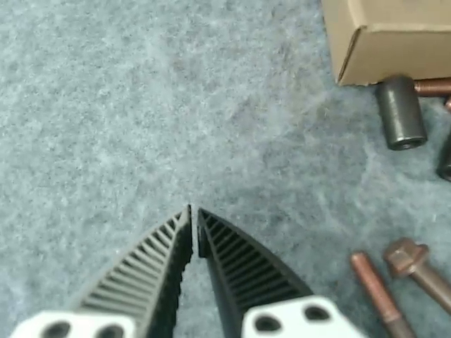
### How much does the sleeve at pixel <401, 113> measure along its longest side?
Somewhere around 36 millimeters.

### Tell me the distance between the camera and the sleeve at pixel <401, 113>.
Looks like 150 millimeters.

